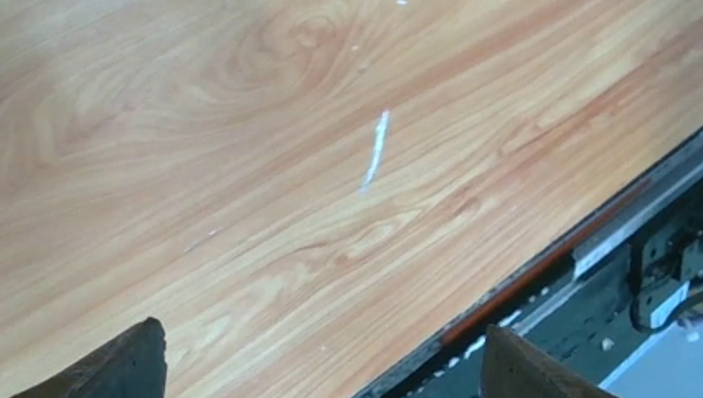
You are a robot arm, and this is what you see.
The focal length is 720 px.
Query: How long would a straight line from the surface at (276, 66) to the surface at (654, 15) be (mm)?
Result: 221 mm
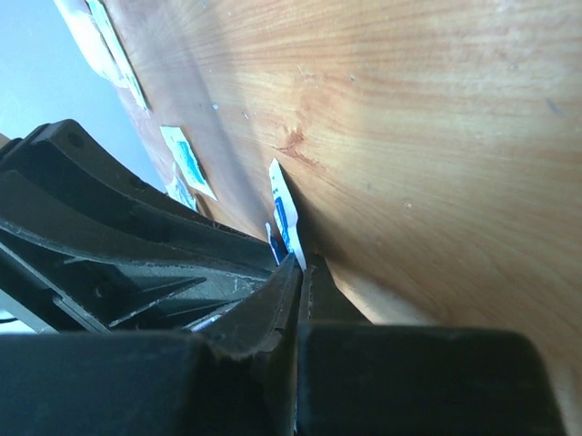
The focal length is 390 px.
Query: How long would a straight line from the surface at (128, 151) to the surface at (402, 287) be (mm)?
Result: 725 mm
